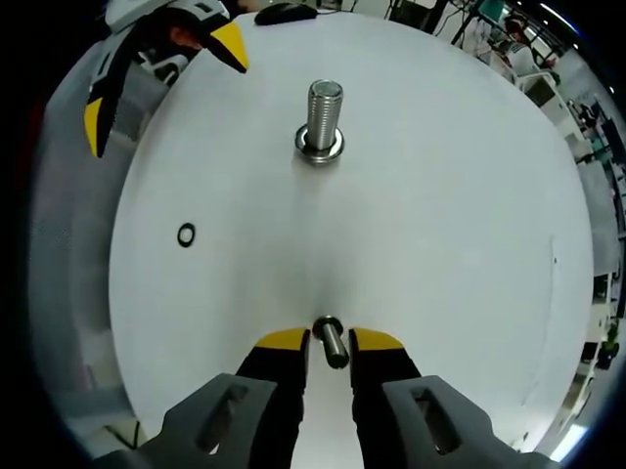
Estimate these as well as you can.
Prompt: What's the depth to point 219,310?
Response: 132 millimetres

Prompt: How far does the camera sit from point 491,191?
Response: 165 millimetres

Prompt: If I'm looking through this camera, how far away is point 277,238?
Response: 143 millimetres

